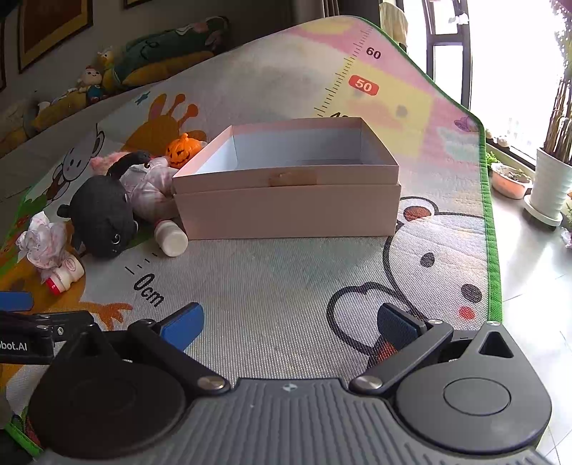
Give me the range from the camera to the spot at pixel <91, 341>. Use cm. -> The depth is 6.4 cm.
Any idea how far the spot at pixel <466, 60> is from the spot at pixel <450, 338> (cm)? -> It's about 283.0 cm.
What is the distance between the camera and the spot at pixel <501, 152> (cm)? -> Roughly 157.1 cm.
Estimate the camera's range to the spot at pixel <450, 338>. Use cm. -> Maybe 7.5 cm.
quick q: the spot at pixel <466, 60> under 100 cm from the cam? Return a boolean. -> false
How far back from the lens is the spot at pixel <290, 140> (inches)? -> Close to 14.7 in.
